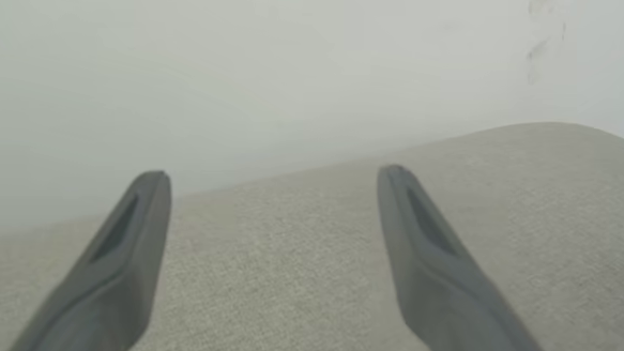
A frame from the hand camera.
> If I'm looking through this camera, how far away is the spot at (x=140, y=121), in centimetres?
I'd estimate 50.5 centimetres.
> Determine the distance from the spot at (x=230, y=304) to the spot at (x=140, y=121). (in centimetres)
28.0 centimetres
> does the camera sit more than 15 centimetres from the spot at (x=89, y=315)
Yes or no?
No.
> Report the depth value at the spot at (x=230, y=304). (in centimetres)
Estimated at 28.4 centimetres.
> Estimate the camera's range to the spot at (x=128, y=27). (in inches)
About 18.0 inches from the camera.
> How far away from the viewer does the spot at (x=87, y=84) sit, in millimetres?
Somewhere near 462 millimetres.
